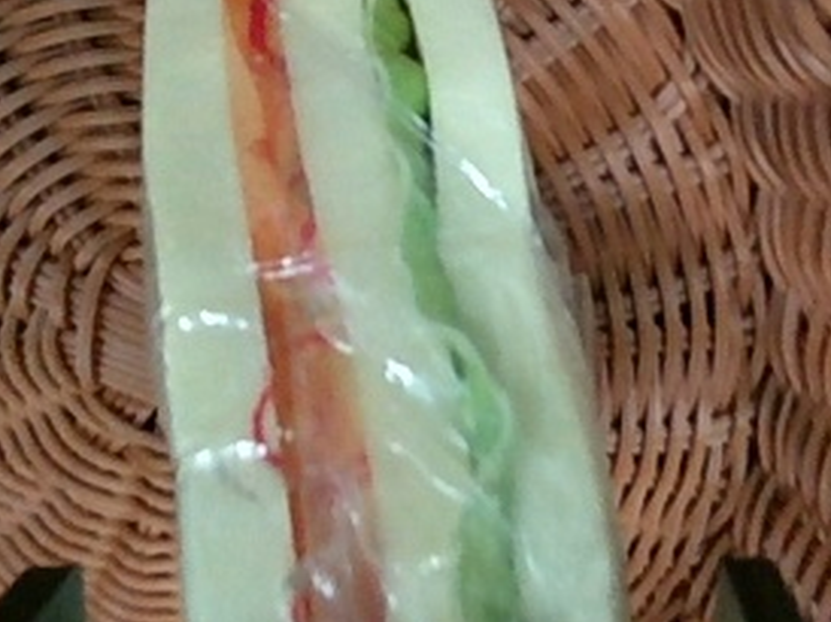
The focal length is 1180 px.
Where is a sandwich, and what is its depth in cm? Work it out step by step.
Position in the image: (398, 547)
Opposite edges: (164, 391), (585, 356)
Size in the image = sqrt((585 - 164)^2 + (391 - 356)^2) = 422 px
True size: about 4.9 cm
Distance from the camera = focal length * true size / size in the image = 1180 * 4.9 / 422 = 13.7 cm
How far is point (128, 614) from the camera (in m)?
0.244
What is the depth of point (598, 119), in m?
0.196
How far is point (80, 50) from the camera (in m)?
0.203
